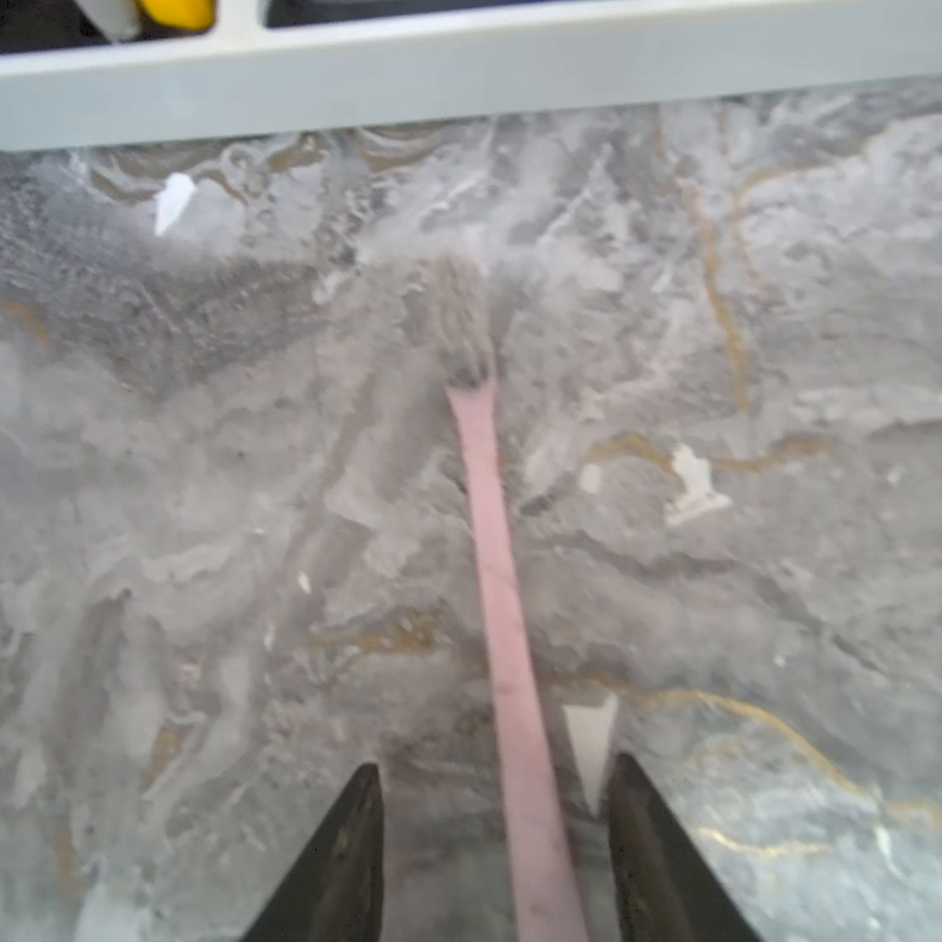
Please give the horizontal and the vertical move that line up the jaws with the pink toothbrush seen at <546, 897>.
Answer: right: 9 mm, down: 18 mm
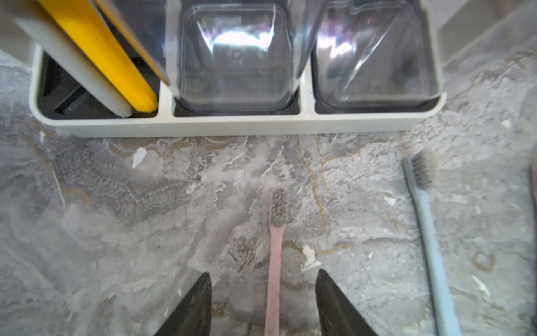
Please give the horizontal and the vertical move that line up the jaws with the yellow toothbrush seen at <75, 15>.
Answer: left: 61 mm, up: 103 mm
